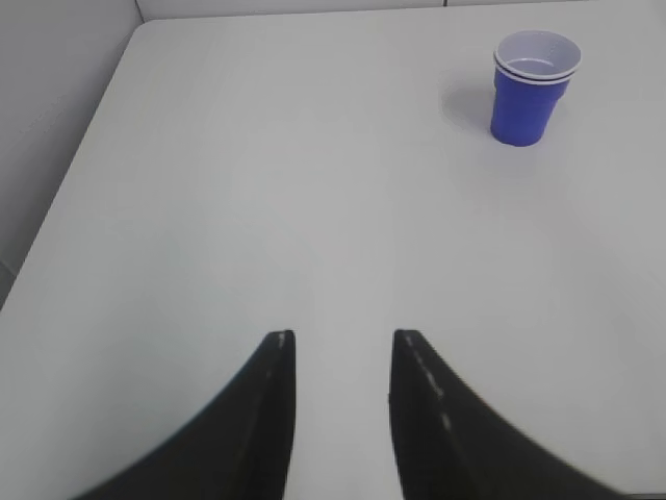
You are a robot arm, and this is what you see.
Input: Which is the closer of the two, point [27, 403] or point [490, 133]?
Output: point [27, 403]
Input: Estimate the distance between the camera and point [198, 391]. (Unit: centimetres)
Output: approx. 36.0 centimetres
Input: What's the z-distance of point [223, 183] from the camera? (Unit: centimetres)
Output: approx. 48.7 centimetres
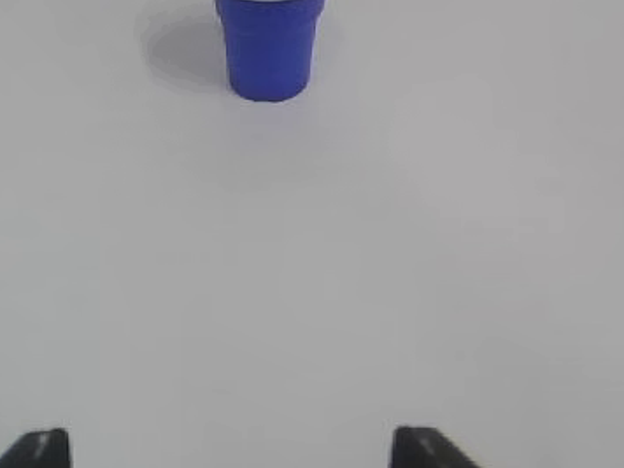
Input: Which is the closer of the two, point [141, 188] or point [125, 454]?
Output: point [125, 454]
Input: Estimate the distance between the camera and point [319, 151]. (Unit: centimetres)
Output: approx. 49.8 centimetres
Input: What's the z-distance of point [11, 42] from the camera? (Unit: centimetres)
Output: approx. 55.3 centimetres
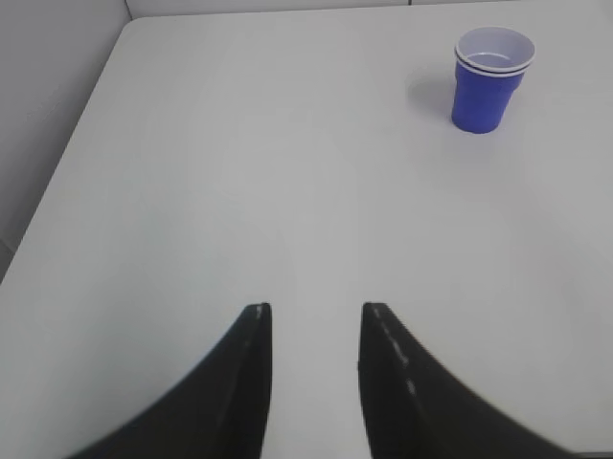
Input: Which is the closer of the two, point [282, 205] or point [503, 385]?
Output: point [503, 385]
Input: Estimate the distance between the camera and point [8, 136]. (Unit: centimetres)
Output: approx. 47.8 centimetres
Input: What's the z-distance of point [163, 259] from the camera? (Unit: centimetres)
Output: approx. 41.9 centimetres
